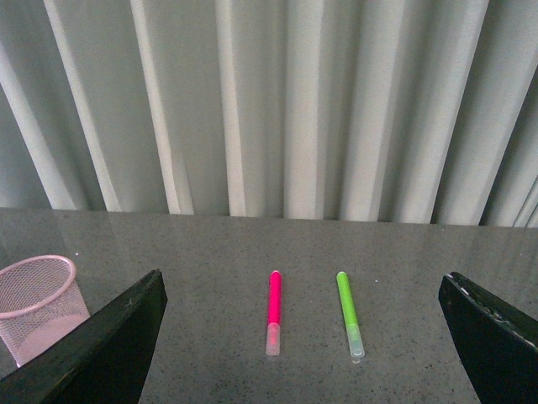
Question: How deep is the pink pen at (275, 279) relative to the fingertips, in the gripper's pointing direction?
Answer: Around 28.4cm forward.

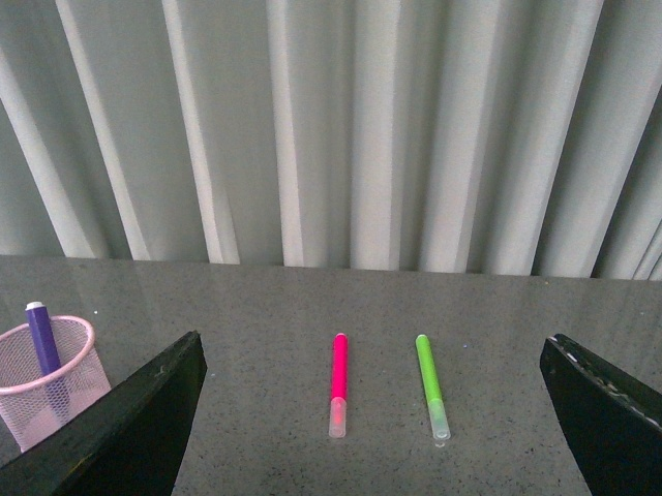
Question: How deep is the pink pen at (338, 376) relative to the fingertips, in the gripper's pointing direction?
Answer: Around 23.2cm forward.

